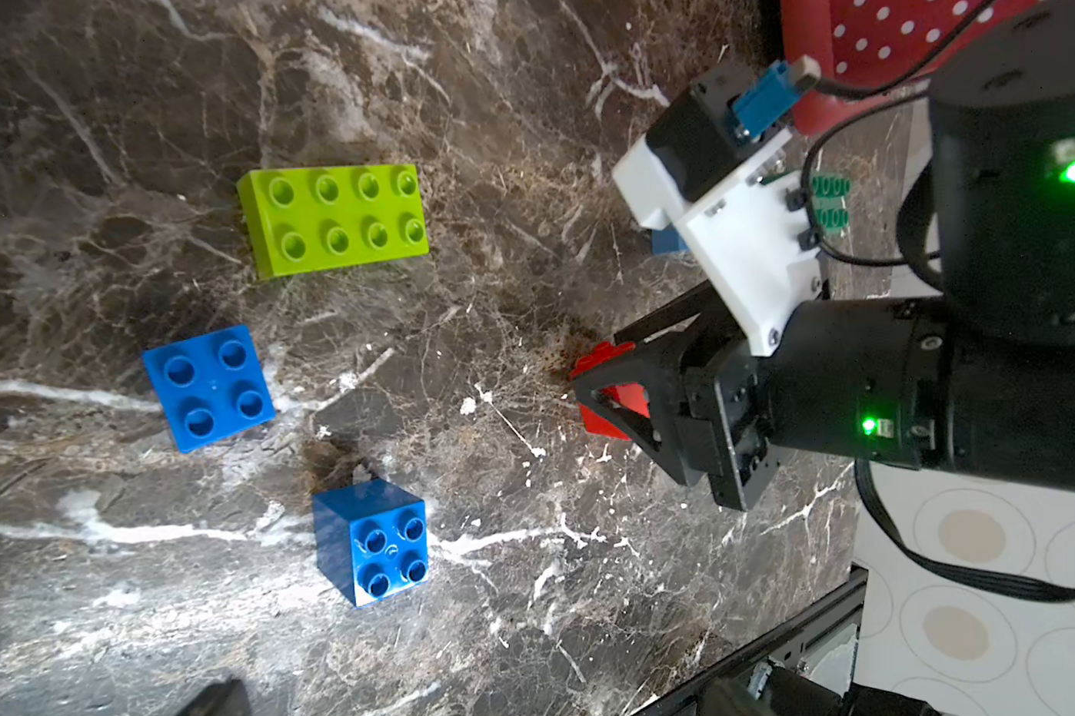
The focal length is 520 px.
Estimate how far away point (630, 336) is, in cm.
29.2
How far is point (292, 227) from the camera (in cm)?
17.6
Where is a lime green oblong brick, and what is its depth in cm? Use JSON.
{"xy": [326, 217], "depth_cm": 18.2}
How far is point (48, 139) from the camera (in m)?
0.15
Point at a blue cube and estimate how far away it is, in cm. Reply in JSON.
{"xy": [372, 515], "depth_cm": 18.8}
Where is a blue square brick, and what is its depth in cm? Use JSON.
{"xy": [208, 381], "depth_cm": 16.7}
